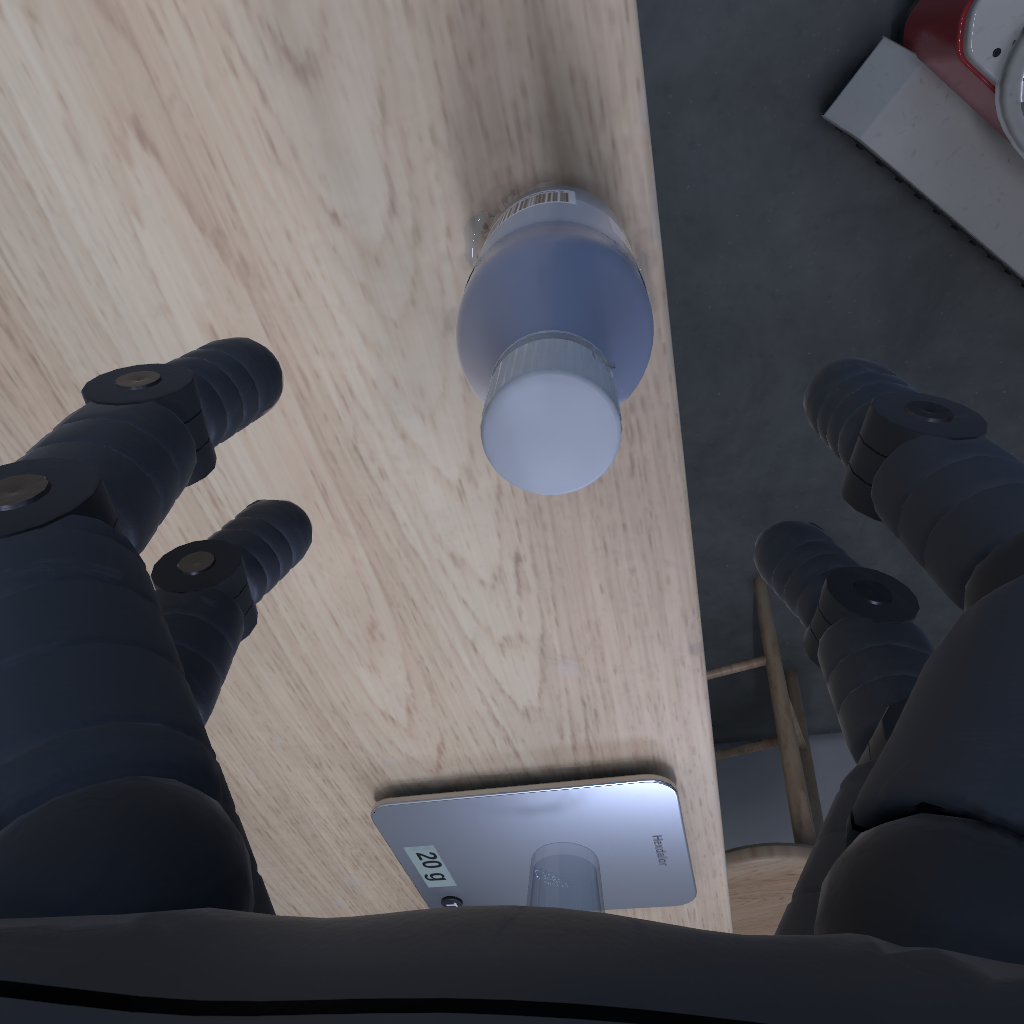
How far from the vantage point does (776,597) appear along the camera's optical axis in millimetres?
1483

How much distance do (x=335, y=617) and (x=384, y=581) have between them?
0.144 feet

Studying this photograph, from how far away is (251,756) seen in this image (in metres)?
0.465

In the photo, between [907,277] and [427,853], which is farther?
[907,277]

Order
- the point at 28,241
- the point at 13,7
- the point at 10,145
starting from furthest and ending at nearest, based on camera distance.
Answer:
1. the point at 28,241
2. the point at 10,145
3. the point at 13,7

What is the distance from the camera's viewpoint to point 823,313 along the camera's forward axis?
112.1cm

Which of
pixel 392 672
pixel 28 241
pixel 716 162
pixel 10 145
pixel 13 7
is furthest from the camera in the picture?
pixel 716 162

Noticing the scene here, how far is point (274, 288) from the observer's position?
274mm

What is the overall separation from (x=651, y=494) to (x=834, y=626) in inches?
8.03

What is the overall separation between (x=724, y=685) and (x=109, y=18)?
1703 mm

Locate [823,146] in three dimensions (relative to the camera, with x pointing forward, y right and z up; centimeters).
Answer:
(98.3, 47.4, 55.6)

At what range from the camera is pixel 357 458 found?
1.046ft

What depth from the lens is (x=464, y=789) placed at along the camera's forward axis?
47.1cm

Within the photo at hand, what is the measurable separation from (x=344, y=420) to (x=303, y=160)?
0.358 ft

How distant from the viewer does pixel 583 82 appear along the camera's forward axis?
22.7cm

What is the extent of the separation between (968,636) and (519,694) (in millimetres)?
364

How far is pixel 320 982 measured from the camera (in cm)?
3.2

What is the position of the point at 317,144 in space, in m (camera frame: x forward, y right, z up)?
(0.243, -0.073, 0.138)

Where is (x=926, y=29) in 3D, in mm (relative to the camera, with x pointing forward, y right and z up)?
(782, 502, 584)

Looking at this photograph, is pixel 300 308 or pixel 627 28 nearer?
pixel 627 28

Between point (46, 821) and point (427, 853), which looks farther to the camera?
point (427, 853)

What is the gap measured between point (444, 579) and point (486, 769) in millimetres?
174

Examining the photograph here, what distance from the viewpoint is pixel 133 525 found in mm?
84
